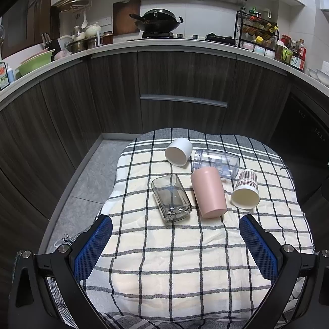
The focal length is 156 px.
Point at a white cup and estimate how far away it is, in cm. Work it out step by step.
Position in the image: (178, 152)
Edge pixels: (170, 162), (190, 141)
Size in pixels = √((190 - 170)² + (162 - 141)²) = 29 px
Actual size ≈ 8.6 cm
Depth = focal length × actual size / size in pixels = 156 × 8.6 / 29 = 46.3 cm
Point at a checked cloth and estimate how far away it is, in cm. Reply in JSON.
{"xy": [190, 243], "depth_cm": 31.3}
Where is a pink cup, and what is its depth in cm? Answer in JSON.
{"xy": [209, 192], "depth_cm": 33.7}
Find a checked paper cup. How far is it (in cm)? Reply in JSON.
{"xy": [245, 190], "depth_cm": 34.0}
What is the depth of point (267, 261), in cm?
6.5
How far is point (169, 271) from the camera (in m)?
0.269
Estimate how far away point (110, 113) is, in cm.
109.7
